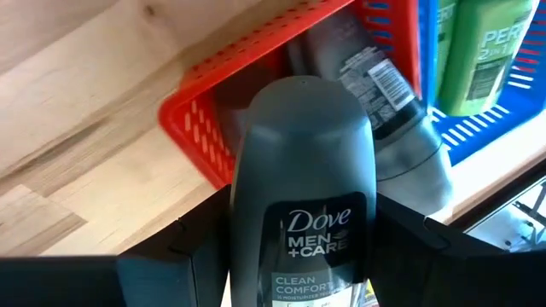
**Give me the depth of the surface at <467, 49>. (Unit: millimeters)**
166 mm.

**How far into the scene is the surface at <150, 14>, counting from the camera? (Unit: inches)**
5.1 in.

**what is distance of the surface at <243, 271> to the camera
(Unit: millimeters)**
82 mm.

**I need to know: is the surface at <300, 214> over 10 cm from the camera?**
No.

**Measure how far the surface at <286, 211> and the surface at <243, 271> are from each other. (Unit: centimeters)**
2.5 cm.

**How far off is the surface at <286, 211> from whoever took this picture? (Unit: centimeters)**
7.1 cm.

